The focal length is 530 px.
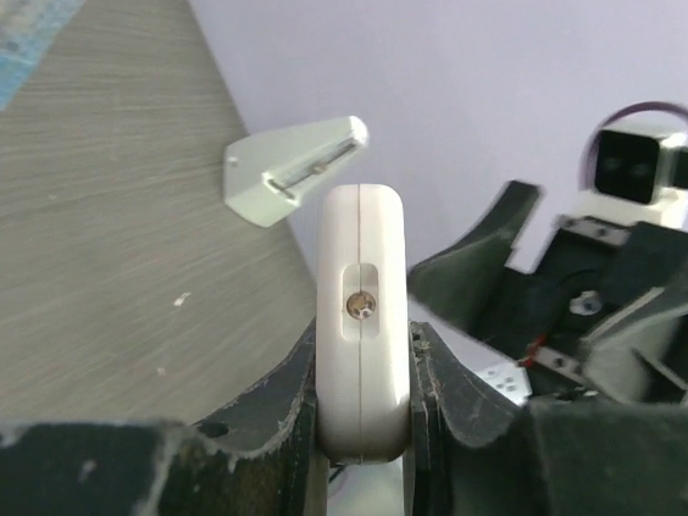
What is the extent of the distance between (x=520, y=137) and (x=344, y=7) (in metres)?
0.318

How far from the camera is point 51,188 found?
51.2 centimetres

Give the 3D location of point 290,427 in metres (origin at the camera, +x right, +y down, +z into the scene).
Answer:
(-0.008, 0.025, 0.077)

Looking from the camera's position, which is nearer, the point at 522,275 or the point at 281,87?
the point at 522,275

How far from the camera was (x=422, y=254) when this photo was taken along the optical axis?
0.826 meters

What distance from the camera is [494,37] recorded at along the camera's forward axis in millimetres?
709

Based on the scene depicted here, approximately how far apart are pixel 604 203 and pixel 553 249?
4.1cm

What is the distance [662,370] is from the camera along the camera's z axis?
0.224 meters

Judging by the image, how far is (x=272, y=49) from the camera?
827 millimetres

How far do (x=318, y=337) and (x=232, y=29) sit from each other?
2.786 ft

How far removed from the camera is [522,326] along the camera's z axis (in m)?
0.287

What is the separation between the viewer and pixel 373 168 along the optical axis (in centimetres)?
81.9

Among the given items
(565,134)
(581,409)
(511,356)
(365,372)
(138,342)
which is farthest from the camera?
(565,134)

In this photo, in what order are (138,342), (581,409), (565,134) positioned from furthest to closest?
1. (565,134)
2. (138,342)
3. (581,409)

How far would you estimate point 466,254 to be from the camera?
27.8cm

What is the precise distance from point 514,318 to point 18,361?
384 mm

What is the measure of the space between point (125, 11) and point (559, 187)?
0.620 m

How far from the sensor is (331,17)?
782 millimetres

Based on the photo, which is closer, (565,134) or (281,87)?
(565,134)

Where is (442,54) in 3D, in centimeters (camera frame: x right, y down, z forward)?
(14.0, -28.9, 73.9)

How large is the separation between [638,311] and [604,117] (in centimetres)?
57.1

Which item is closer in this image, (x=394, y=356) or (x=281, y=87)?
(x=394, y=356)

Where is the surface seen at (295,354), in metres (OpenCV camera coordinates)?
(-0.010, 0.020, 0.112)
